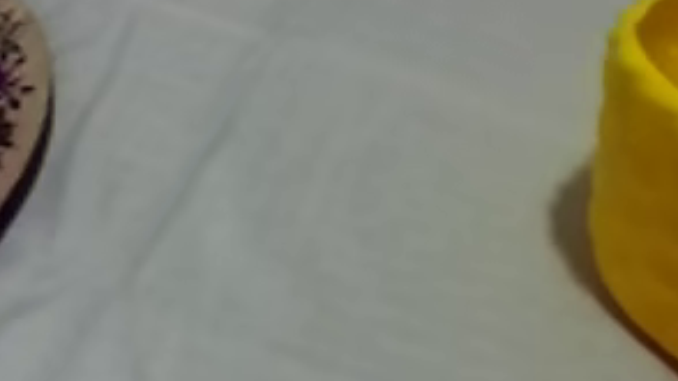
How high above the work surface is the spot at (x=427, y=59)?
Its height is 0.0 in.
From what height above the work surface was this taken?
The camera is at 10.1 in.
